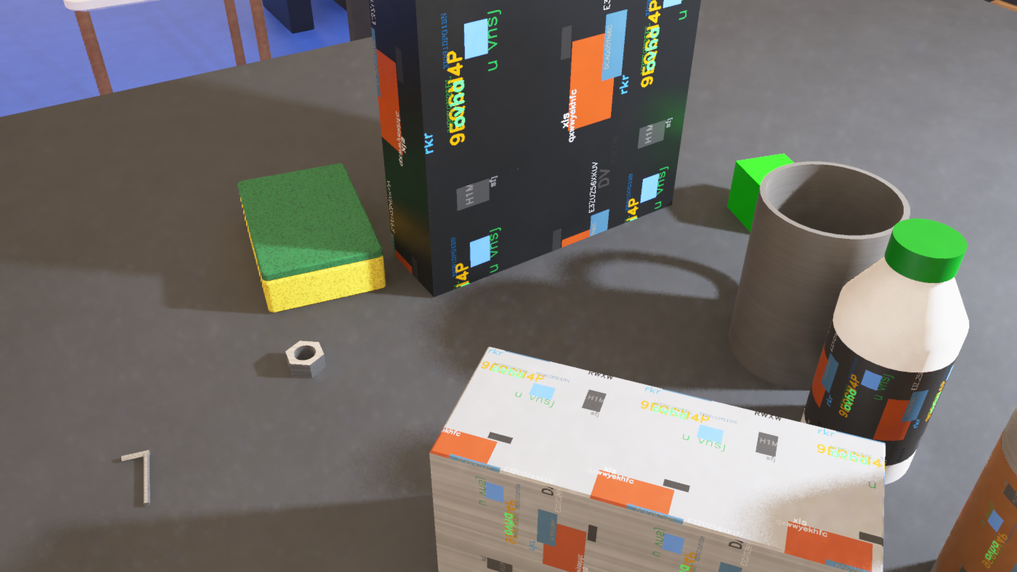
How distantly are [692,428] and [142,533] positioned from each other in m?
0.261

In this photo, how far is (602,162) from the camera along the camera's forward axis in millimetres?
568

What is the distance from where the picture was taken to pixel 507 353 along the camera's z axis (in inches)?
14.37

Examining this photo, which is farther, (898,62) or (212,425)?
(898,62)

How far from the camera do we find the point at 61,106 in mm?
752

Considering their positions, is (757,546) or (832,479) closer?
(757,546)

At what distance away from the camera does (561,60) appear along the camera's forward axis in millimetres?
503

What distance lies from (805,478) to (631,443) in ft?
0.206

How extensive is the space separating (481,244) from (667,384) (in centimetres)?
14.5

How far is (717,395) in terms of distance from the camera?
1.581ft

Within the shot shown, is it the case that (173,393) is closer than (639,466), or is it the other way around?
(639,466)

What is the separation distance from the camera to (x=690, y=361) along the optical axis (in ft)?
1.651

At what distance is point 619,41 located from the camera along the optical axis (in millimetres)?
520

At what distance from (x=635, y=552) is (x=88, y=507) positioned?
270mm

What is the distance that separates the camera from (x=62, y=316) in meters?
0.532

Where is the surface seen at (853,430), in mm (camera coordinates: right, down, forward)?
(164, 69, 415)

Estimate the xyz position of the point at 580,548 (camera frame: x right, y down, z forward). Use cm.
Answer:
(2.7, 9.8, 32.6)
